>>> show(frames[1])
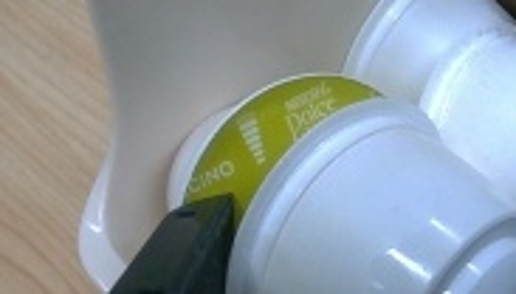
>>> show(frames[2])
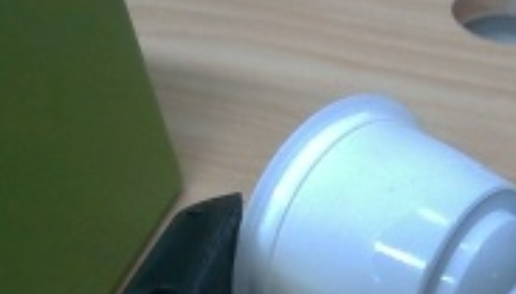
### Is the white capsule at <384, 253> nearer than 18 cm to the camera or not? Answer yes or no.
Yes.

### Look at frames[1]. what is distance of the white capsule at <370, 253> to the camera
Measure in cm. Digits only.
7.7

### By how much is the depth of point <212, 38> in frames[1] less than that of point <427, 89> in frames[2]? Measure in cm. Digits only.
10.7

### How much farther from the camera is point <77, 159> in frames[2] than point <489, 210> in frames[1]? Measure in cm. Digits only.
6.8

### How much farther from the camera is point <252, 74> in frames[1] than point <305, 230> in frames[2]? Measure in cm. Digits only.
3.8

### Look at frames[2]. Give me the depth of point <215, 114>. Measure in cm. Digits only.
22.4

